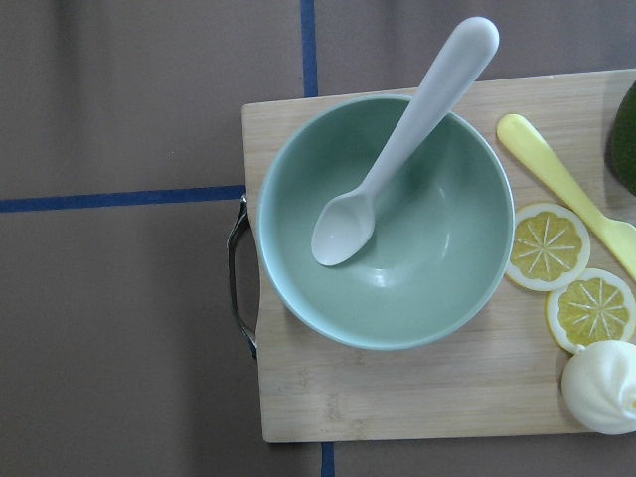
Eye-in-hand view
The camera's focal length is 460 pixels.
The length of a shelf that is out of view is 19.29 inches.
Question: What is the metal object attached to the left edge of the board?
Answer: It is a handle.

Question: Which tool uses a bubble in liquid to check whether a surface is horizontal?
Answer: A spirit level

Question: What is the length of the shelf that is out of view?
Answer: The shelf is 19.29 inches long.

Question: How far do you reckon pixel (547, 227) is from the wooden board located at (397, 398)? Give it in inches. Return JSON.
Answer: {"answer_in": 6.1}

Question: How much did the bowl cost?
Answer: The photo can't tell me what the bowl cost.

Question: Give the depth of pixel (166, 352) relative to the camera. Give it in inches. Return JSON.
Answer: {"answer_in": 13.6}

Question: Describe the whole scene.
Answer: A pale green bowl with a white spoon in it sits on a light wooden board with a metal handle. To its right are two lemon slices, a yellow utensil, a white rounded object and part of a dark green object. The board rests on a grey-brown surface crossed by blue lines.

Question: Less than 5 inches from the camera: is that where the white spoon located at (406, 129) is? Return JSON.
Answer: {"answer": false}

